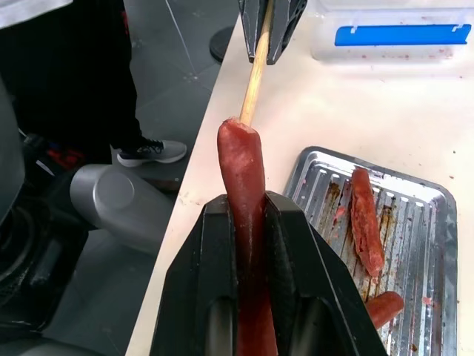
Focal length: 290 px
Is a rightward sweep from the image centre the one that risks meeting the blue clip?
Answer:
yes
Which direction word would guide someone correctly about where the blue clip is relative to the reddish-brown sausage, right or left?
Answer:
right
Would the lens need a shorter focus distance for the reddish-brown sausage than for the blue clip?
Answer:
yes
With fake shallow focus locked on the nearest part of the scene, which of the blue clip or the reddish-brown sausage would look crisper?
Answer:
the reddish-brown sausage
